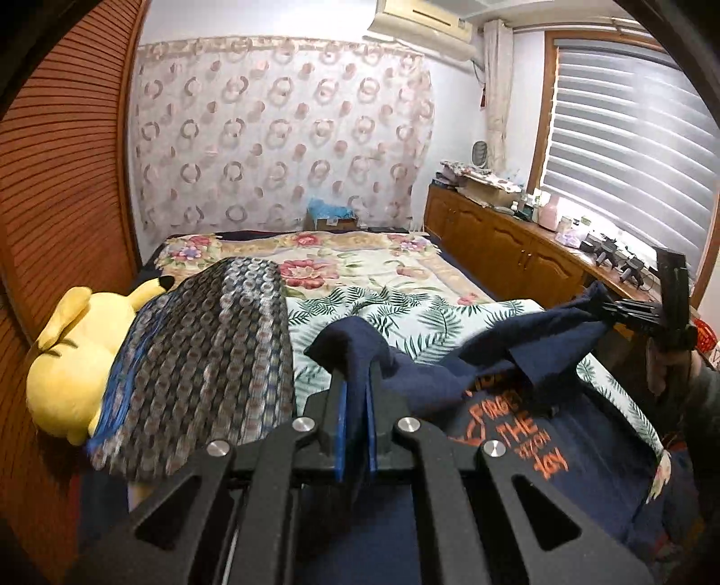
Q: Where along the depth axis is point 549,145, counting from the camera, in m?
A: 1.442 m
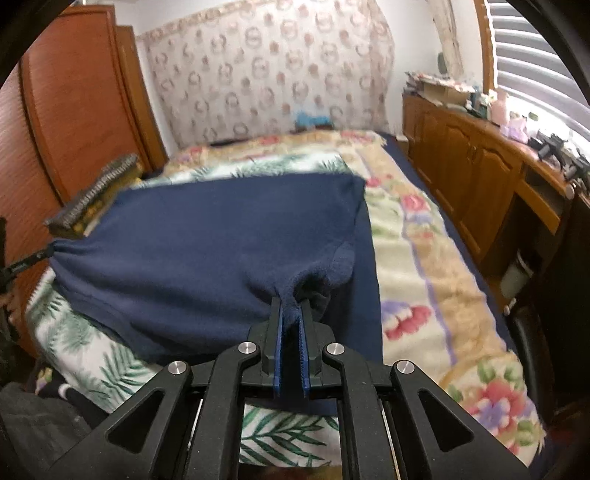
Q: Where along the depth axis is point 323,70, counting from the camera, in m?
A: 1.558 m
